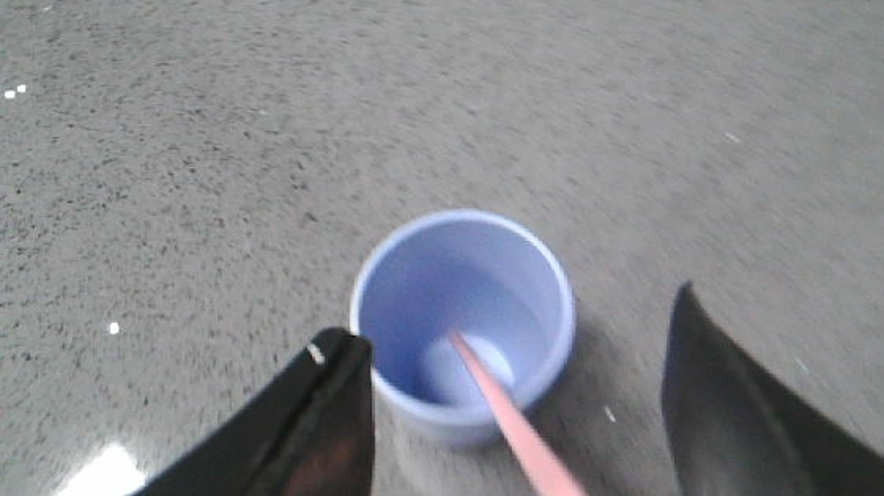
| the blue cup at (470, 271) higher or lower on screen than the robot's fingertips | higher |
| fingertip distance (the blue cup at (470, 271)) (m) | 0.205 |
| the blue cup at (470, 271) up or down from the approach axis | down |
